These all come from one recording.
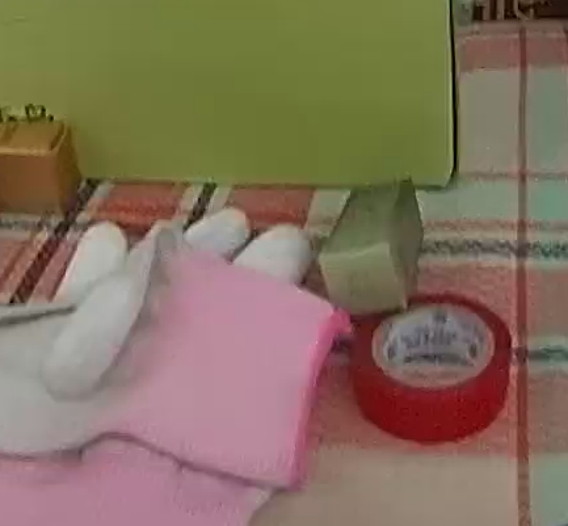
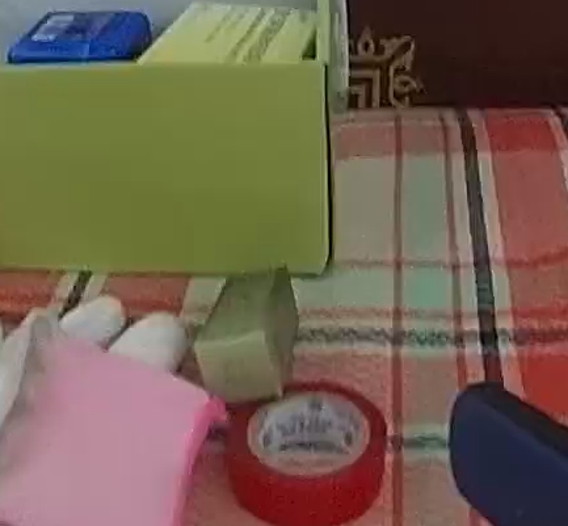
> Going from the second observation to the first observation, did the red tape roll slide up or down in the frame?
Up.
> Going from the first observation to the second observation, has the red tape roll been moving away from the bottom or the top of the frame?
The top.
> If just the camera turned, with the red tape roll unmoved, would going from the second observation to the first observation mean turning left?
Yes.
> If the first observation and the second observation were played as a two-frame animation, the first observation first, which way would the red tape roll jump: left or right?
Left.
